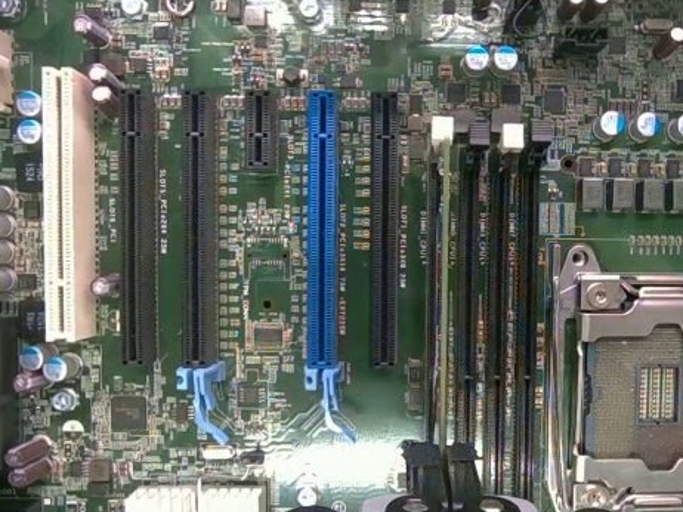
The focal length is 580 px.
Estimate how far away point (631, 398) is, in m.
0.202
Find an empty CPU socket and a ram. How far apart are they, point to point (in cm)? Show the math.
Empty CPU socket: at (663, 384), depth ≈ 20.2 cm
Ram: at (444, 305), depth ≈ 19.5 cm
Difference across the image ≈ 8.2 cm
Depth difference = 20.2 - 19.5 = 0.7 cm
Total distance = √(difference across the image² + depth difference²) = √(8.2² + 0.7²) = 8.2 cm
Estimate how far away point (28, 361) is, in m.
0.190
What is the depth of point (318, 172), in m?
0.192
